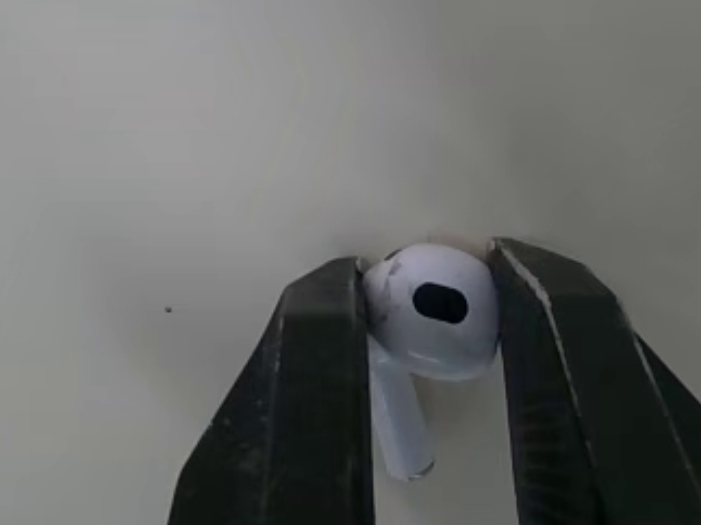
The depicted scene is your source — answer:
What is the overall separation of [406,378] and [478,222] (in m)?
0.020

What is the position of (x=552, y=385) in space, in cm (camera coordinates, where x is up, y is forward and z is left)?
(-1.0, 7.4, -1.7)

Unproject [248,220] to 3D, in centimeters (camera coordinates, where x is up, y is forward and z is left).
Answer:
(0.5, 10.3, 1.2)

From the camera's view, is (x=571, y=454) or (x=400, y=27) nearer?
(x=571, y=454)

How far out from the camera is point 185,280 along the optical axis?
0.106 m

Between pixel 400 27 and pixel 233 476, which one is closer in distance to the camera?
pixel 233 476

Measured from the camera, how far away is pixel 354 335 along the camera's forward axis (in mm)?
77

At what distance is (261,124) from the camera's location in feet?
0.325

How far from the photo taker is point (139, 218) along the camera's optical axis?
0.104 metres

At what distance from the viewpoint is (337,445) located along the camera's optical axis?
0.222 ft

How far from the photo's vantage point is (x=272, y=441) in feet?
0.226

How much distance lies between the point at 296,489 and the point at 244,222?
0.147ft

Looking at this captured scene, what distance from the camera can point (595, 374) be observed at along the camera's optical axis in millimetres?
71

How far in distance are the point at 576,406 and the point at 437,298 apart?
2.5cm

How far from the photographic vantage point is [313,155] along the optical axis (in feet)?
0.329

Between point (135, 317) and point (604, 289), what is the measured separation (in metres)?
0.058

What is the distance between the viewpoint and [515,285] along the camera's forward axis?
3.47 inches

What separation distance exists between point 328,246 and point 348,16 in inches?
1.09

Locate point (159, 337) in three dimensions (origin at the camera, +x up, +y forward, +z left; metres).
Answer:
(-0.009, 0.109, 0.024)

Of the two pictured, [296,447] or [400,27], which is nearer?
[296,447]
